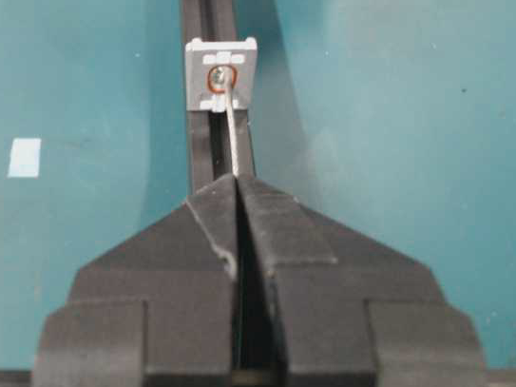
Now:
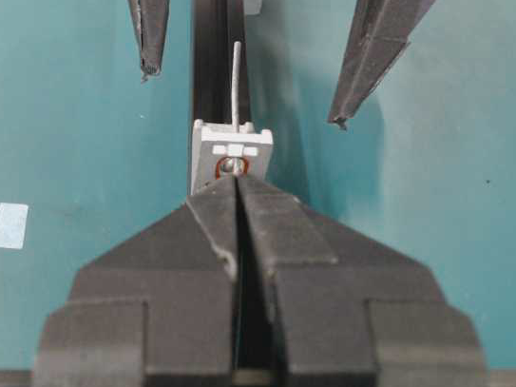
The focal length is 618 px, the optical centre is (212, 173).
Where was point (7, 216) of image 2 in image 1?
[21, 149]
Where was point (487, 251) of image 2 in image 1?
[466, 153]
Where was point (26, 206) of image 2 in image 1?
[38, 140]
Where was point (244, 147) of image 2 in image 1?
[232, 55]
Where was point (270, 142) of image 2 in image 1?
[254, 48]
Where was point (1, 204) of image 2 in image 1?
[15, 139]
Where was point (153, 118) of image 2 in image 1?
[148, 56]
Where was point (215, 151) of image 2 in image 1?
[205, 61]
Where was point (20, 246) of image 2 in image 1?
[36, 174]
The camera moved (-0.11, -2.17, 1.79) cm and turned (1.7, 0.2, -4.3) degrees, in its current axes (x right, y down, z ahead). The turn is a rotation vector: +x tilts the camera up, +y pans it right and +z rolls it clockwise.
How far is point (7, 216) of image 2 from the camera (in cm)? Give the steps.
Match in image 1: (21, 149)
Lens distortion: small
With the camera's turn undone = (21, 149) rotated by (-1.7, -0.2, 4.3) degrees = (20, 153)
Disparity in y = 153 - 216 = -63 px
Pixels from centre = 153 - 173 = -20 px
Depth = (focal length * move down - pixels from centre * move ahead) / disparity = (618 * (-2.17) - (-20) * 1.79) / (-63) = (-1341.06 - (-35.8)) / (-63) = -1305.26 / (-63) = 20.7 cm
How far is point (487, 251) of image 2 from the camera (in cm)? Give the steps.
Match in image 1: (466, 153)
Lens distortion: small
With the camera's turn undone = (466, 153) rotated by (-1.7, -0.2, 4.3) degrees = (464, 190)
Disparity in y = 190 - 251 = -61 px
Pixels from centre = 190 - 173 = 17 px
Depth = (focal length * move down - pixels from centre * move ahead) / disparity = (618 * (-2.17) - 17 * 1.79) / (-61) = (-1341.06 - 30.43) / (-61) = -1371.49 / (-61) = 22.5 cm
